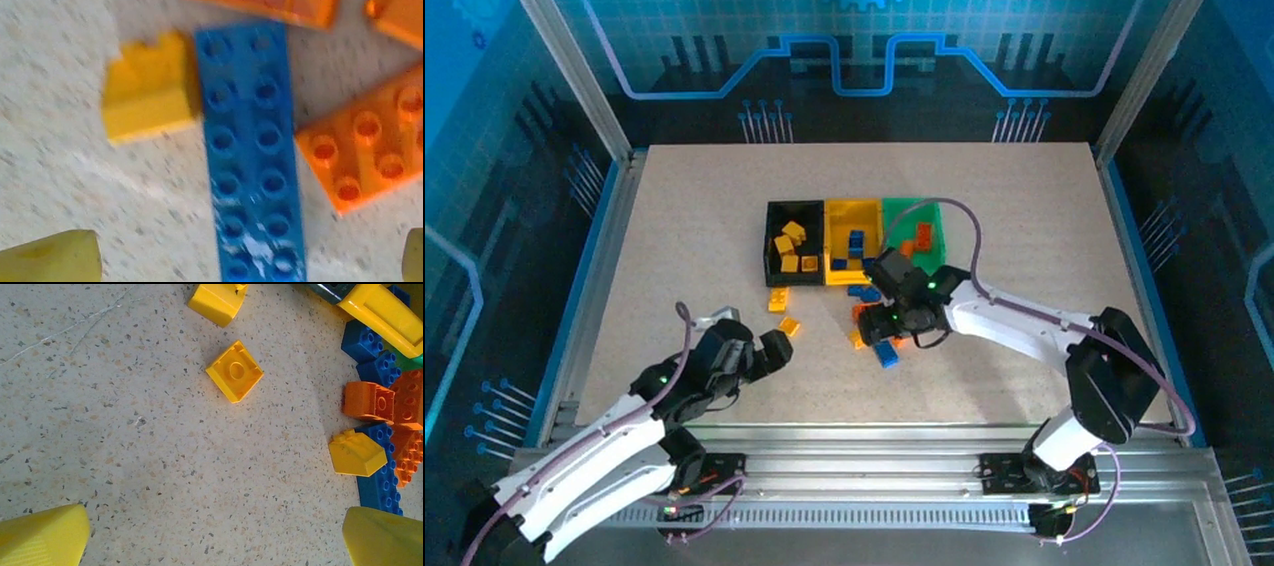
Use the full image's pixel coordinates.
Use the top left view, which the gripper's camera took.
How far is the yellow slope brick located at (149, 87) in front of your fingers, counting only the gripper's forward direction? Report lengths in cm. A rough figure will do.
6 centimeters

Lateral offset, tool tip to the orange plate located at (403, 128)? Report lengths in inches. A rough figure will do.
2 inches right

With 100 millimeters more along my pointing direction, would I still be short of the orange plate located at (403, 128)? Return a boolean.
false

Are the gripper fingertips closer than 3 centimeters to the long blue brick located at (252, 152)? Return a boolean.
false

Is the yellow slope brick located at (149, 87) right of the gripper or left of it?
left

